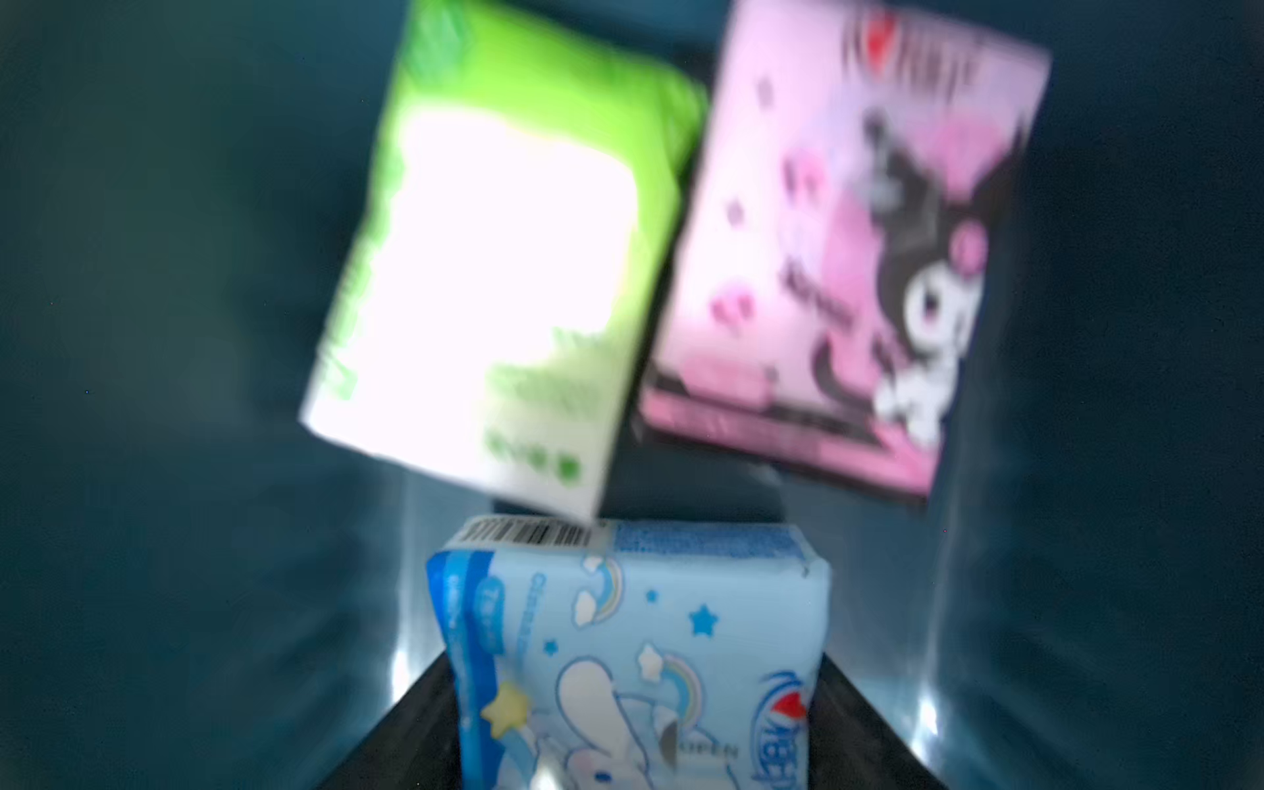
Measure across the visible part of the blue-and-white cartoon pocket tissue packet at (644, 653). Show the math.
Physical span ≈ 6.3 cm
Edge pixels: (449, 653), (821, 653)
Span in the image = 821 - 449 = 372 px
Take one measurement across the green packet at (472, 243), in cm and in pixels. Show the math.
Physical span ≈ 4.7 cm
Edge pixels: (365, 214), (653, 292)
Span in the image = √((653 - 365)² + (292 - 214)²) = 298 px
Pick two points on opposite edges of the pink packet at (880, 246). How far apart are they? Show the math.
Physical span ≈ 4.6 cm
Edge pixels: (694, 196), (983, 274)
Span in the image = √((983 - 694)² + (274 - 196)²) = 299 px
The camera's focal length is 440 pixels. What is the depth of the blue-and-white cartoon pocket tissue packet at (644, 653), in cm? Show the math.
Depth = focal length × physical span / span in the image = 440 × 6.3 / 372 = 7.5 cm
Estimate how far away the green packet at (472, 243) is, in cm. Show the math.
Depth = focal length × physical span / span in the image = 440 × 4.7 / 298 = 6.9 cm
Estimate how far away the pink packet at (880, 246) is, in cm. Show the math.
Depth = focal length × physical span / span in the image = 440 × 4.6 / 299 = 6.8 cm
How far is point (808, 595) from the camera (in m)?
0.072
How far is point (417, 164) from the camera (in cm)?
6.8
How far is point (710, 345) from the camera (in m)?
0.071
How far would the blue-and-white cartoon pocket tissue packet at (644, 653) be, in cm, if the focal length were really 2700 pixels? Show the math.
Depth = focal length × physical span / span in the image = 2700 × 6.3 / 372 = 45.7 cm
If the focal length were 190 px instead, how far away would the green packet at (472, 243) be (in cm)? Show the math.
Depth = focal length × physical span / span in the image = 190 × 4.7 / 298 = 3.0 cm
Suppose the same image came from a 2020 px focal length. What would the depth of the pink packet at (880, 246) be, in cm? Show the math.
Depth = focal length × physical span / span in the image = 2020 × 4.6 / 299 = 31.1 cm
